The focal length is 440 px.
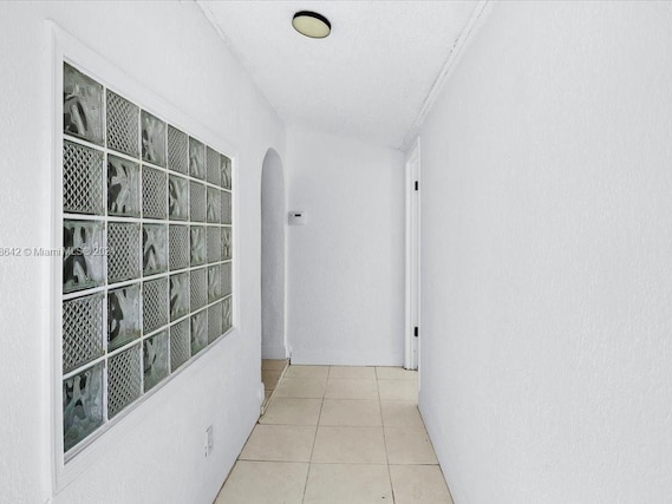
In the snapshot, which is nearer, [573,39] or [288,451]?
[573,39]

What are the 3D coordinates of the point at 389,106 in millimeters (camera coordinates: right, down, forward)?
(371, -1010, 3037)

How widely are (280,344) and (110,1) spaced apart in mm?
3468

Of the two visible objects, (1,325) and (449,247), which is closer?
(1,325)

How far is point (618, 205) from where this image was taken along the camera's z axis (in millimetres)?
840

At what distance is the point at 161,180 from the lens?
1602mm

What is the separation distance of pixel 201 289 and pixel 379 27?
1.42 m

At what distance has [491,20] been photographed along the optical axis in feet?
5.24

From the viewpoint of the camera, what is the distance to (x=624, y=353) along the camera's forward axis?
0.83m

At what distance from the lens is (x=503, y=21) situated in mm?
1463

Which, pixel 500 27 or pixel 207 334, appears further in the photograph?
pixel 207 334

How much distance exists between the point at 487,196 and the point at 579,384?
0.82 metres

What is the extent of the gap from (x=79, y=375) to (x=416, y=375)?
333 centimetres

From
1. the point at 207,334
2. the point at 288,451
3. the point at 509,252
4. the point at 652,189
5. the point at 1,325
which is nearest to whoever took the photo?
the point at 652,189

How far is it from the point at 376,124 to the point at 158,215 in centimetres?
234

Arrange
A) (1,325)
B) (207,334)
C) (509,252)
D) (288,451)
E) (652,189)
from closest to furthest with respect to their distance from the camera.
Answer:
(652,189), (1,325), (509,252), (207,334), (288,451)

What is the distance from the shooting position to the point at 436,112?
267 cm

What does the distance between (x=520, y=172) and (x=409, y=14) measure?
36.3 inches

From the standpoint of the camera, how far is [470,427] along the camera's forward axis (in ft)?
6.13

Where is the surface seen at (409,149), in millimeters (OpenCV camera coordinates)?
(683, -956, 4059)

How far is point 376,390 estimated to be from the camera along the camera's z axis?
3.68 metres

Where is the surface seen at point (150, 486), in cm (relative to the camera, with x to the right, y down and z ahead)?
(-62, 79, 148)

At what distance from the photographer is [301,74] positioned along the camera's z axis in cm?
267
